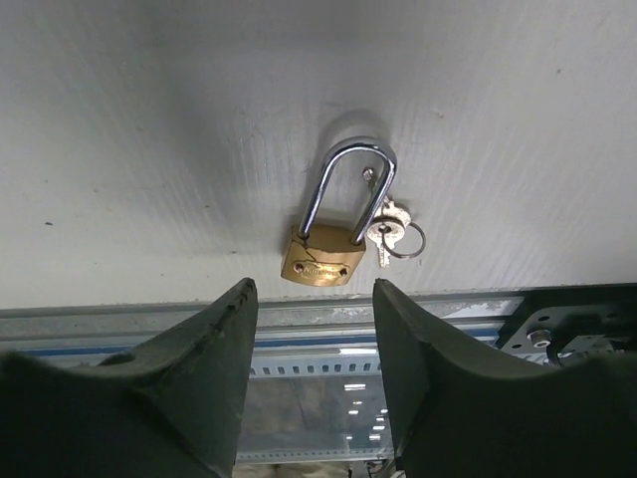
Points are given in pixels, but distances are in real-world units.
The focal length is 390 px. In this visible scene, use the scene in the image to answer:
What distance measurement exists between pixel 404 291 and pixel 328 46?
131 millimetres

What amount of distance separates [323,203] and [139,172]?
0.065 m

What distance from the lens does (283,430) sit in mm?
450

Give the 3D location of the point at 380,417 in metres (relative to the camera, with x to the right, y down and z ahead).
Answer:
(0.065, 0.187, 0.410)

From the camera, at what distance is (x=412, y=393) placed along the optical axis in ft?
0.291

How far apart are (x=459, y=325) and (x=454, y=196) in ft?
0.413

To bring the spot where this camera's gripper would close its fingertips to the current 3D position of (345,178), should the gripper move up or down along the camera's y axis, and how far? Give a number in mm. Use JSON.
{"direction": "up", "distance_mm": 40}

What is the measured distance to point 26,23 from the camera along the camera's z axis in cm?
9.2

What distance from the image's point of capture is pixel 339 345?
0.254 m

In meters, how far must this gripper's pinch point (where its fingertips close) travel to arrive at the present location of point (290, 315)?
0.077

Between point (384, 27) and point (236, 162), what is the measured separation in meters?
0.061

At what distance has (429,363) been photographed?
76 millimetres

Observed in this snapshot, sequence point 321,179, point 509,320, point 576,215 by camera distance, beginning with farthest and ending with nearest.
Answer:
point 509,320, point 576,215, point 321,179

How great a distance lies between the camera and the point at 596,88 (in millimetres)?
111

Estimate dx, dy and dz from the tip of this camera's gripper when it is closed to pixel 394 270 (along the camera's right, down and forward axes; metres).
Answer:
(0.037, -0.004, 0.033)

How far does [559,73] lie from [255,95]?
0.086m

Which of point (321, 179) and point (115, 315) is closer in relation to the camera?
point (321, 179)

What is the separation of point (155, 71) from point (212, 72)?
1.5cm

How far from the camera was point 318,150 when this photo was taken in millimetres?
126

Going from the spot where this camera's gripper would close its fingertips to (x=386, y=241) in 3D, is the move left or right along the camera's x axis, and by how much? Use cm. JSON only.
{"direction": "right", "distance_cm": 2.9}

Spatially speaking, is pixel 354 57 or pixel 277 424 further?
pixel 277 424

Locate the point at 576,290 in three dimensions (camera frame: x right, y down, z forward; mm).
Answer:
(144, 27, 214)

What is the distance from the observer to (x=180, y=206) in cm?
14.3

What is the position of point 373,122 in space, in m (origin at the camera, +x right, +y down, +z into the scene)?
(0.016, -0.036, 0.118)

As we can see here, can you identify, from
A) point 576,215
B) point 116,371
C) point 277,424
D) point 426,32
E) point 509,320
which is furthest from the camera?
point 277,424

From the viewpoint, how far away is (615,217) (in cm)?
15.8

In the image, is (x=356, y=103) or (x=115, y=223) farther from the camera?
(x=115, y=223)
